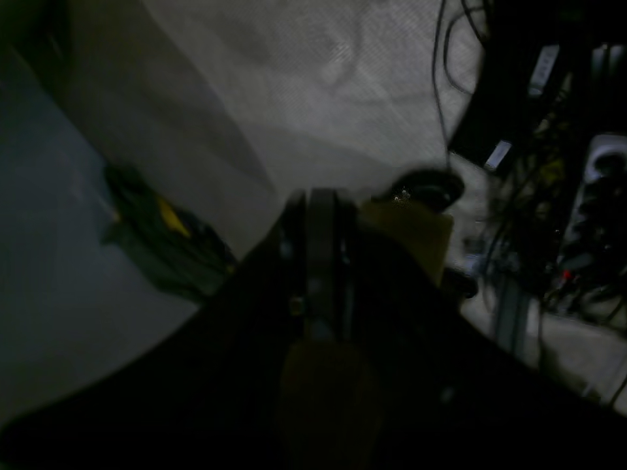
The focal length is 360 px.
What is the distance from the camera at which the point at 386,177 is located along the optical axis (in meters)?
0.709

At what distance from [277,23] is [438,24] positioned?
0.889 feet

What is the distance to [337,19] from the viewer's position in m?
0.551

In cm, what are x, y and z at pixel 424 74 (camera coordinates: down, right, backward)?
(-25.1, 17.3, -54.2)

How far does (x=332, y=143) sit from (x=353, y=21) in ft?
0.753

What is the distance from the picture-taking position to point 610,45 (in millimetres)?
352

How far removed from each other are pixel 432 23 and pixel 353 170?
31.0 cm

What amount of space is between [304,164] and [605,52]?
552 mm

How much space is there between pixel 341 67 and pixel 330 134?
135 millimetres

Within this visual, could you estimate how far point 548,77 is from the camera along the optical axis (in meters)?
0.425

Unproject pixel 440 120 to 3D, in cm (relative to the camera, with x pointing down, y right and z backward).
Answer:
(-19.2, 21.3, -57.9)

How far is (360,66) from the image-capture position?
1.913 feet

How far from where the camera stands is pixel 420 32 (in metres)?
0.505

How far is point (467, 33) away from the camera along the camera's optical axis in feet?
1.559

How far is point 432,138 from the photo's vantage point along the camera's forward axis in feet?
1.994

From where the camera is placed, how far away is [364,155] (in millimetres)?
701

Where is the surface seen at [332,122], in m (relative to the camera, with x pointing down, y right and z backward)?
(-0.215, 0.039, -0.683)

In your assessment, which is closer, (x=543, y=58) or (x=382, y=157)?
(x=543, y=58)

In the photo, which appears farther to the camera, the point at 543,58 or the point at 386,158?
the point at 386,158

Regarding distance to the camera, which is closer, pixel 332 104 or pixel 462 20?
pixel 462 20

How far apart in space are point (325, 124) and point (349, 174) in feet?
0.380
